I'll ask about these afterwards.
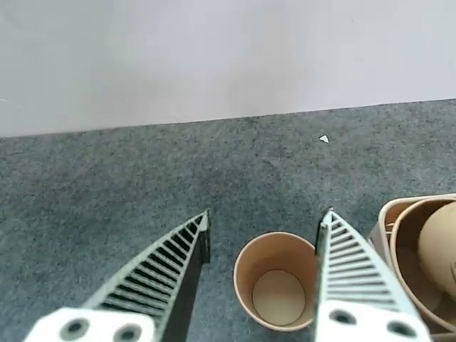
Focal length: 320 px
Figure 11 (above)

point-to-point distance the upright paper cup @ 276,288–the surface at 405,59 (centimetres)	29.3
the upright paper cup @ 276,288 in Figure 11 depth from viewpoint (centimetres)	32.4
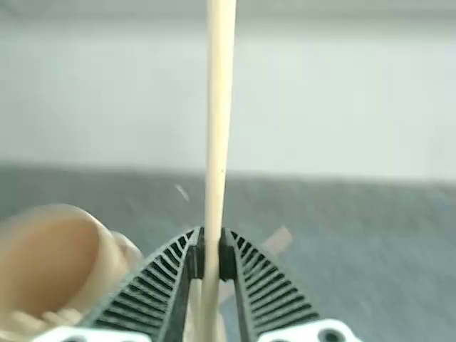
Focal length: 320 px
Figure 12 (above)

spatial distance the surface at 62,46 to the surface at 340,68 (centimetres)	34.8
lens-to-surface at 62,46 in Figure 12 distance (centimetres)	40.4
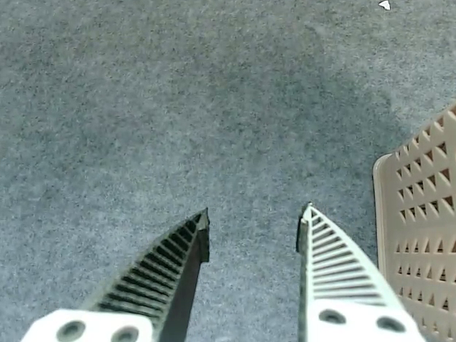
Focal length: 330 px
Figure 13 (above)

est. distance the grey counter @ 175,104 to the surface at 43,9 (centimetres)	20.3
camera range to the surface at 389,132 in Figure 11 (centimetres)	40.3
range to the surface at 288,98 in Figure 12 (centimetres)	42.9
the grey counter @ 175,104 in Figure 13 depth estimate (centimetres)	33.0
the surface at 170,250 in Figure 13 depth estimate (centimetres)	11.0
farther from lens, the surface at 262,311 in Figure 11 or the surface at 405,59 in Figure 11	surface at 405,59 in Figure 11
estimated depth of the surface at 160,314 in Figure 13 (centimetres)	8.2
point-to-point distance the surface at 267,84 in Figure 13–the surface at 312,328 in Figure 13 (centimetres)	28.2
